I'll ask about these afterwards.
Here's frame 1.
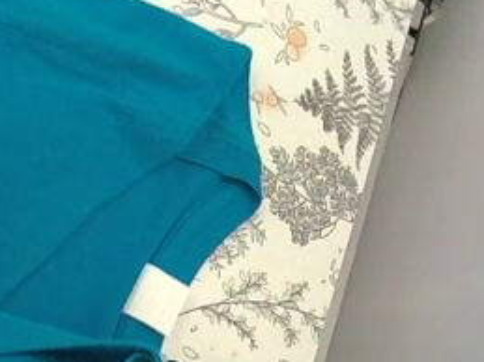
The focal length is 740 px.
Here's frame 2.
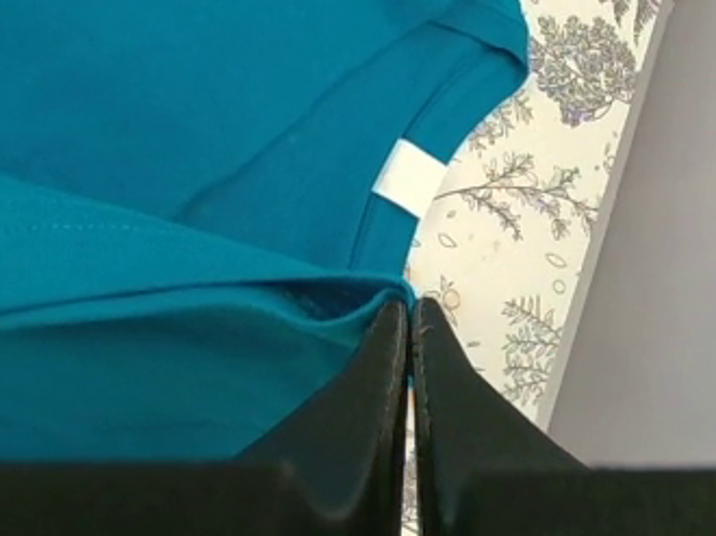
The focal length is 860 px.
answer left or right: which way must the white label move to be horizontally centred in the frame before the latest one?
right
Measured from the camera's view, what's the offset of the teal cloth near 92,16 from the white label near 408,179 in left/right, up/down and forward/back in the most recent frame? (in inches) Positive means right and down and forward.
[-4.1, -2.1, -2.0]
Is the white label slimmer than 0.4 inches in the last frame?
No
